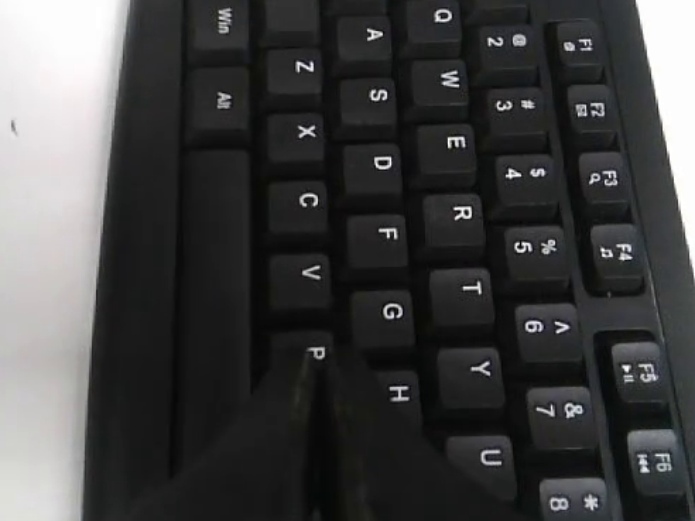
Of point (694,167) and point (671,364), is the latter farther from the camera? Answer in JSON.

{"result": false}

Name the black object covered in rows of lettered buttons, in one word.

Keyboard

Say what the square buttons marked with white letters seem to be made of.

They seem to be made of black plastic.

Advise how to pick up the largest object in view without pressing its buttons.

Grip it by the outer edges

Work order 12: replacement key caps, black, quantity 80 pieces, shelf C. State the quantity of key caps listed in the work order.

80 pieces

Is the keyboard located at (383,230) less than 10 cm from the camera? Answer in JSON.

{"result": false}

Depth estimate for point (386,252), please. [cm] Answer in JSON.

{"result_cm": 16.8}

